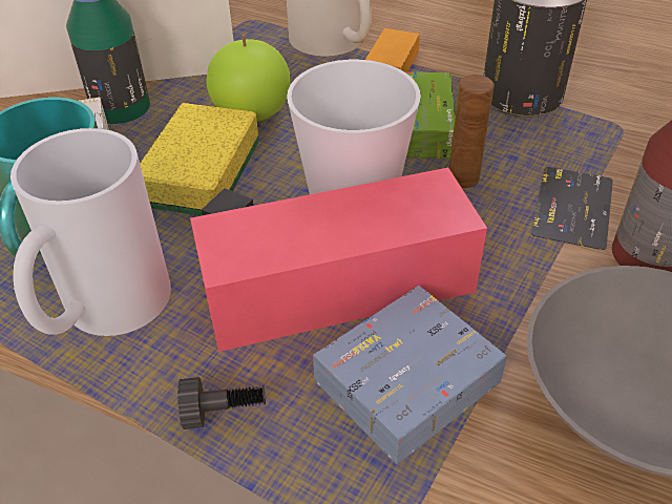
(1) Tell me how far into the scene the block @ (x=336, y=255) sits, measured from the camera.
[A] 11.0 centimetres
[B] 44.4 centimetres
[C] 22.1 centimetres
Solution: [B] 44.4 centimetres
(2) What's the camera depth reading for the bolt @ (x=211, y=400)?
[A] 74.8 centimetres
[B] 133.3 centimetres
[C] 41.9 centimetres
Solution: [C] 41.9 centimetres
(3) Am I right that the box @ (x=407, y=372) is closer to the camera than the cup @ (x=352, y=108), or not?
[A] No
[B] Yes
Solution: [B] Yes
